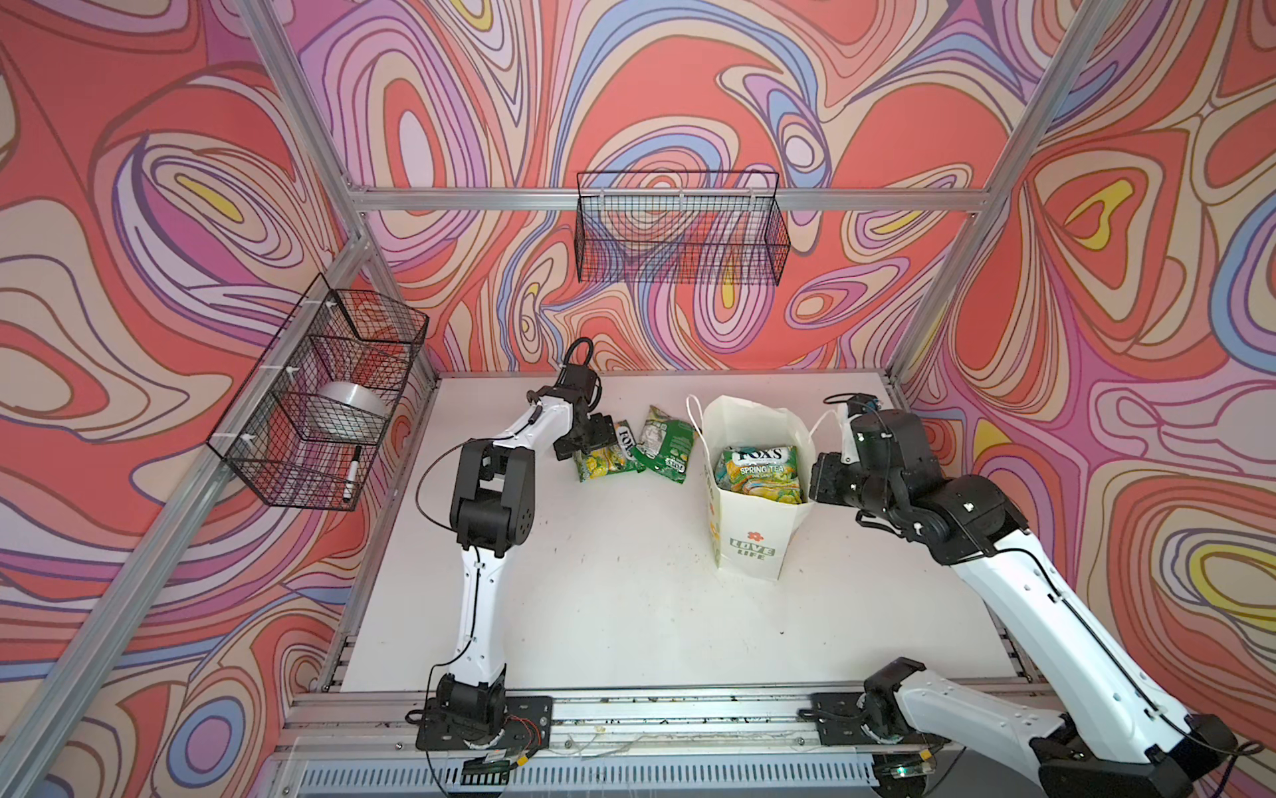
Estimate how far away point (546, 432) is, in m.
0.718
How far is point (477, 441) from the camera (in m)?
0.631
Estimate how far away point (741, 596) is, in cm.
88.1
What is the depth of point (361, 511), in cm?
97.8
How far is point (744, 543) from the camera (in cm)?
80.5
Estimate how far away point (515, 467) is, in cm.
61.0
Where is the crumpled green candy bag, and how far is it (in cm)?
(665, 447), 104.5 cm
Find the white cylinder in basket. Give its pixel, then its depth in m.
(342, 402), 0.699 m
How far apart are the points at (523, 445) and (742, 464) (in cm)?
36.8
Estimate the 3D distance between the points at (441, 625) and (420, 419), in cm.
68.8
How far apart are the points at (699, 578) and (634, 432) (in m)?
0.362
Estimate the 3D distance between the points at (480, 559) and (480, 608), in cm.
6.9
